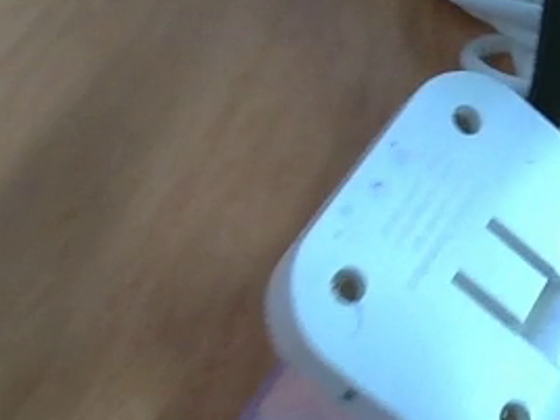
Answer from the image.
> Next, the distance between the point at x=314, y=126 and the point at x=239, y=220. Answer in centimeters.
4.4 cm
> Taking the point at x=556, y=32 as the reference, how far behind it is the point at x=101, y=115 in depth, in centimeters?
7.3 cm
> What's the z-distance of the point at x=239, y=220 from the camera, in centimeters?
25.0 cm
